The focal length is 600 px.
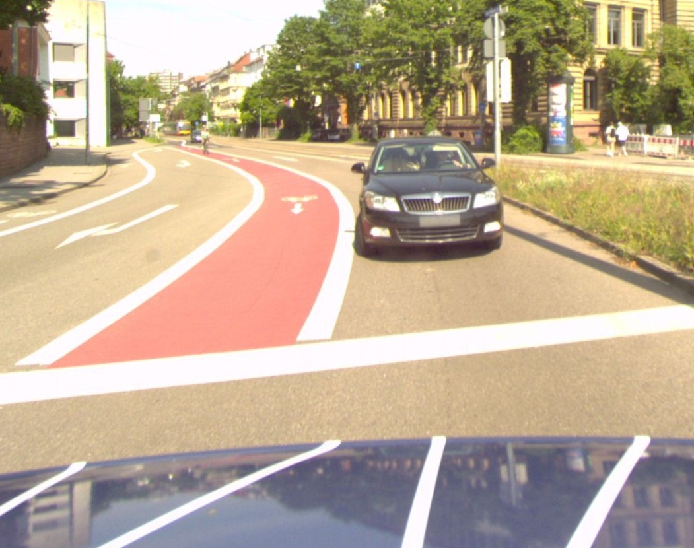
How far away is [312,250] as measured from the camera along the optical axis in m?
8.84

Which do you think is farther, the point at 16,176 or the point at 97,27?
the point at 97,27

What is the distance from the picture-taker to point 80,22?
5599 cm

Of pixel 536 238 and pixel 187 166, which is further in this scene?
pixel 187 166

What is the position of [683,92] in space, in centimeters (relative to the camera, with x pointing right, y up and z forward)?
(2013, 1041, 3207)

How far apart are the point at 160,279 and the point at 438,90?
134ft

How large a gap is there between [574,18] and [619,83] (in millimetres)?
5468

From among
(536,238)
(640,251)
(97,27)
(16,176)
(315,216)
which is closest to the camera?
(640,251)

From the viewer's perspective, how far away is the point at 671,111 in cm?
3472

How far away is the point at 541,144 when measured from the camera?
33133 millimetres

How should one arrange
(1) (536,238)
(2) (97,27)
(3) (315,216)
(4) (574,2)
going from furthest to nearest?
(2) (97,27) > (4) (574,2) > (3) (315,216) > (1) (536,238)

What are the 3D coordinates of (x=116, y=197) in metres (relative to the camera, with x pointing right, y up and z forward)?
(-6.21, 2.23, 17.75)

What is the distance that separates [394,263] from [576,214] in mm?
2950

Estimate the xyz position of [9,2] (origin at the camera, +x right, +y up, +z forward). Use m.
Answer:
(-11.85, 9.69, 21.89)

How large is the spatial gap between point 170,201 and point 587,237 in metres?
11.5

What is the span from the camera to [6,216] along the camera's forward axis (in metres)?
15.0

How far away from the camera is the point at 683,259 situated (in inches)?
232

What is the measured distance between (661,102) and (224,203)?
32.7 m

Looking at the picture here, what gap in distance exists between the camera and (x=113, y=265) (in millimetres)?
8664

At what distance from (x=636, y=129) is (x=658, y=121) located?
1400 mm

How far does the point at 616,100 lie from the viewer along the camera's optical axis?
36785mm

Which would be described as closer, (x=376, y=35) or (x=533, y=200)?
(x=533, y=200)

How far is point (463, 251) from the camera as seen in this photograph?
806 centimetres
